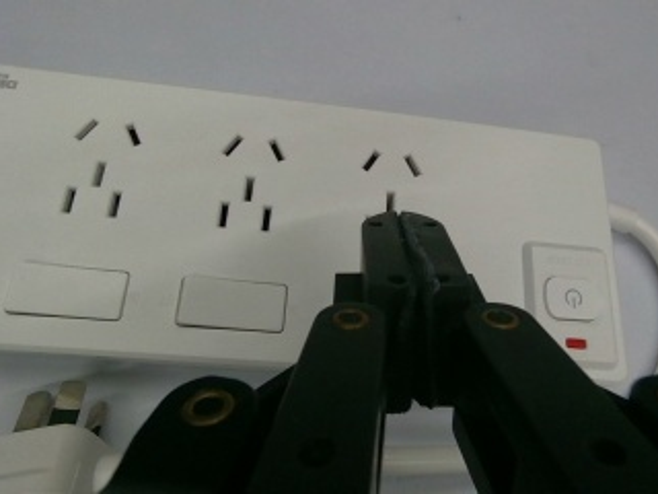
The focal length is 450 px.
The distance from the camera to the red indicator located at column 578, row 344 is 13 centimeters.
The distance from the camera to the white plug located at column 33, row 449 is 11 centimeters.
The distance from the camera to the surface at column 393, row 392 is 8 centimeters.
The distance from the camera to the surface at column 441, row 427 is 14 centimeters.
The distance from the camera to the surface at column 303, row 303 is 13 centimeters.
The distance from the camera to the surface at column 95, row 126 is 14 centimeters.
